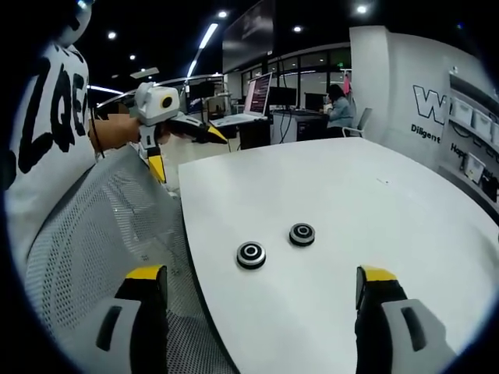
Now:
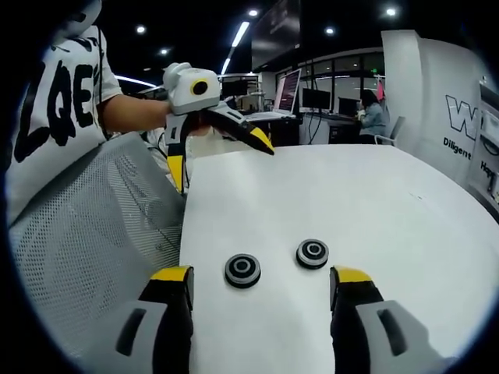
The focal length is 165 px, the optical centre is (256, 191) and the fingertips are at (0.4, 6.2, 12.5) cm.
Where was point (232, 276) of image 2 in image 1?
[244, 259]
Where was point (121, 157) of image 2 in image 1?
[118, 169]
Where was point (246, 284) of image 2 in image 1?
[256, 265]
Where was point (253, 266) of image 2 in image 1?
[260, 250]
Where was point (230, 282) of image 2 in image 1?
[242, 265]
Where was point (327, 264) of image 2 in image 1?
[316, 242]
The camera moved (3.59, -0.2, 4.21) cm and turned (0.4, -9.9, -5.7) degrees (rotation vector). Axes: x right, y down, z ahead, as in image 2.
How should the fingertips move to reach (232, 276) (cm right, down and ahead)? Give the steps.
Match in image 1: (244, 259)
Lens distortion: small
With the camera's turn undone = (244, 259) rotated by (-0.4, 9.9, 5.7) degrees = (266, 260)
Shift in x = 266 - 232 = 34 px
Pixels from centre = 266 - 256 = 10 px
Depth = (focal length * move right - pixels from centre * move ahead) / shift = (165 * 3.59 - 10 * 4.21) / 34 = (592.35 - 42.1) / 34 = 550.25 / 34 = 16.2 cm
Right of the camera ≈ -2.6 cm
Down from the camera ≈ 9.2 cm
From the fingertips = (right, down, depth) - fingertips = (-2.6, 9.2, 16.2) - (0.4, 6.2, 12.5) = (-3.0, 3.0, 3.7) cm
Between the fingers? no
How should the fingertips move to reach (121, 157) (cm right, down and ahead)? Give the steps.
Match in image 1: (118, 169)
Lens distortion: too large to triangulate
Depth ≈ 19.7 cm
Right of the camera ≈ -22.0 cm
Down from the camera ≈ -5.5 cm
From the fingertips = (right, down, depth) - fingertips = (-22.0, -5.5, 19.7) - (0.4, 6.2, 12.5) = (-22.4, -11.7, 7.2) cm
Between the fingers? no
